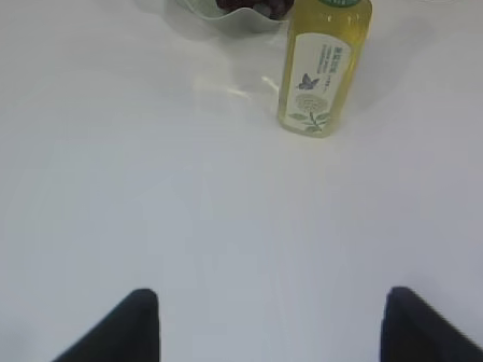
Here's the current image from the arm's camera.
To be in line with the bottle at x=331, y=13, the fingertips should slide 42 millimeters right.
